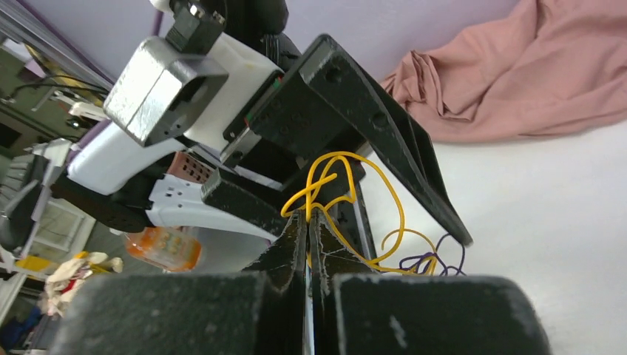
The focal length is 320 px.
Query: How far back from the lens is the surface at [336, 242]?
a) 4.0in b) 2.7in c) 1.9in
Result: a) 4.0in
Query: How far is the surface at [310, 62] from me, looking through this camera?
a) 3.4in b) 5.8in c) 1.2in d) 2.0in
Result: b) 5.8in
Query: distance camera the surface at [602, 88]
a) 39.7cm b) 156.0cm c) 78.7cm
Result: a) 39.7cm
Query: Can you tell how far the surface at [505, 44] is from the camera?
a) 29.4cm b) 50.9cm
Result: b) 50.9cm
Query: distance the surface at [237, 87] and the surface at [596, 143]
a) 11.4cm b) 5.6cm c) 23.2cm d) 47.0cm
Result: d) 47.0cm
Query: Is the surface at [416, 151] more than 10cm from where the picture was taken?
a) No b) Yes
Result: b) Yes
